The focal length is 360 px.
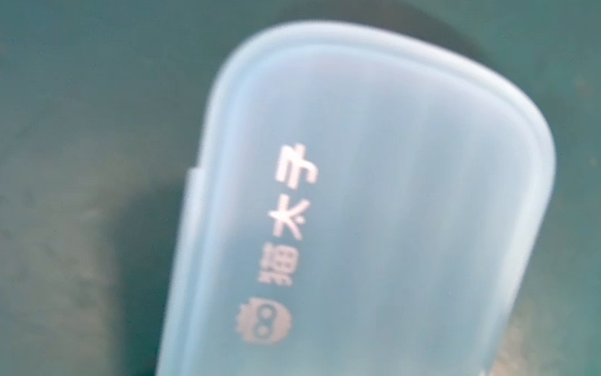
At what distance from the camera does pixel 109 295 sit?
90 mm

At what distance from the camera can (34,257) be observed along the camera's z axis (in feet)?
0.29

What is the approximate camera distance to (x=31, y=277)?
0.09m

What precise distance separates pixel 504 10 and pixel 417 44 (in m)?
0.02

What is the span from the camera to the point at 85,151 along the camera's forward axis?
0.270 feet

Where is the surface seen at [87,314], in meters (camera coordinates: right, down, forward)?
(-0.049, 0.027, 0.091)

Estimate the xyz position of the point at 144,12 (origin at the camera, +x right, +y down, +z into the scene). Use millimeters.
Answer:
(-31, -33, 77)

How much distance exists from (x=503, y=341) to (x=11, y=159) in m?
0.12

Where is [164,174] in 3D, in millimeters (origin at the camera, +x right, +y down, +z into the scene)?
(-29, -3, 84)

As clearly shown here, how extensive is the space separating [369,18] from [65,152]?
7.0cm

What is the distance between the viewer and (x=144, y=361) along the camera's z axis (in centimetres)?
9.3

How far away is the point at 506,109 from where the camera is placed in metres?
0.08

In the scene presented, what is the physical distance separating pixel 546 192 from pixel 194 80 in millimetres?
88

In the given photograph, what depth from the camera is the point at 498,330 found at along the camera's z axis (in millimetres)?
93

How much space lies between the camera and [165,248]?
87mm

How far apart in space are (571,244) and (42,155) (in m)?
0.13

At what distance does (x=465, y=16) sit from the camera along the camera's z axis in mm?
77

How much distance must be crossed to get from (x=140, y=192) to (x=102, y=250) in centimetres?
1.5
